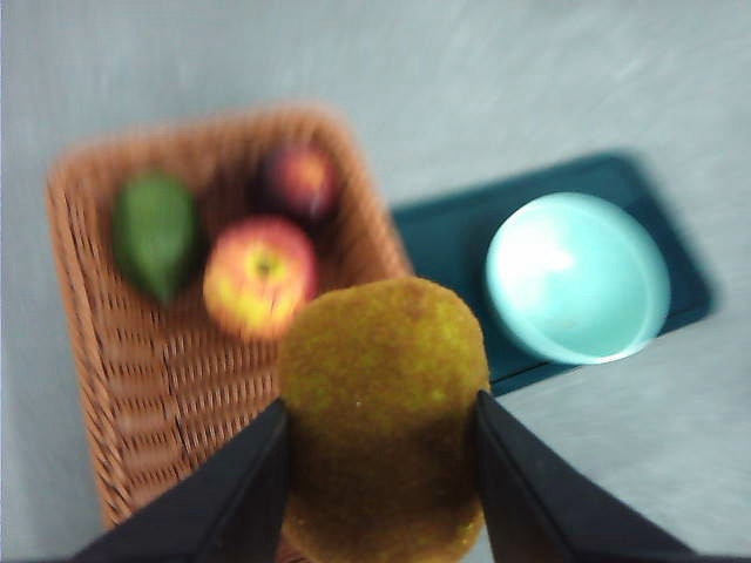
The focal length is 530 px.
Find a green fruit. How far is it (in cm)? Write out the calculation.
Pixel: (155, 214)
Endpoints: (153, 172), (160, 301)
Size in pixels = sqrt((160 - 153)^2 + (301 - 172)^2) = 129 px
True size ≈ 8.2 cm
Distance from the camera = focal length * true size / size in pixels = 530 * 8.2 / 129 = 33.7 cm
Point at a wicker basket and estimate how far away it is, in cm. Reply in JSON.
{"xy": [170, 386], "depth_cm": 34.1}
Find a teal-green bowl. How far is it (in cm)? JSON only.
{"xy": [577, 278], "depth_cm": 41.9}
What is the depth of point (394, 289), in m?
0.120
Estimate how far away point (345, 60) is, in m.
0.478
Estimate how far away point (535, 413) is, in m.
0.387
